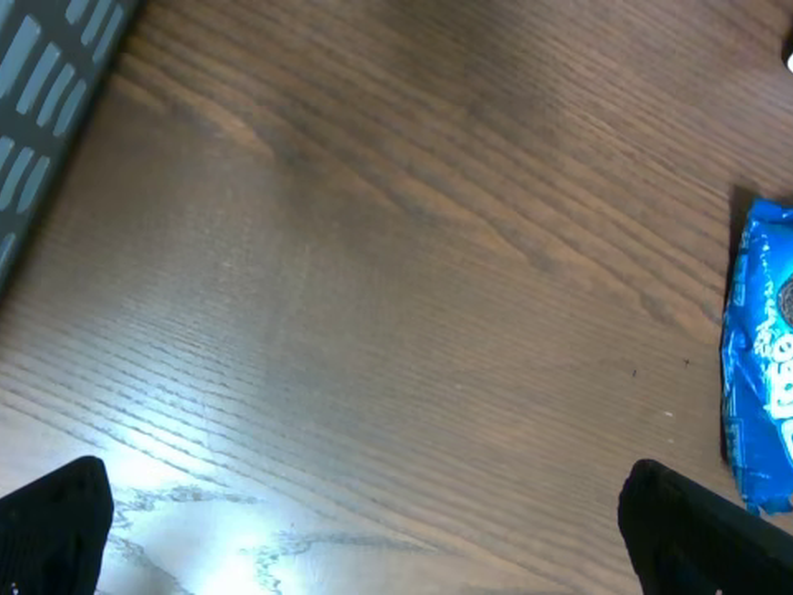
Prompt: How far laterally do the gripper fingers have to travel to be aligned with the Oreo pack at (772, 324)?
1. 25.5 cm left
2. 25.5 cm right
Response: 2

